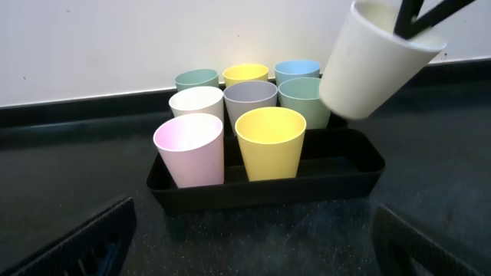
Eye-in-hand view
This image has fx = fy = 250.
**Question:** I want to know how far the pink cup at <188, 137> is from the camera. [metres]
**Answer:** Roughly 0.357 metres from the viewpoint.

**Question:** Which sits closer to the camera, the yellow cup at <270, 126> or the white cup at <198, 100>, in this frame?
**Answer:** The yellow cup, by the look of it.

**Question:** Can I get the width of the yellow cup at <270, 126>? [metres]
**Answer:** Somewhere near 0.075 metres.

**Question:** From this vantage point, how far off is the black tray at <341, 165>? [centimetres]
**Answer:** Roughly 38.2 centimetres.

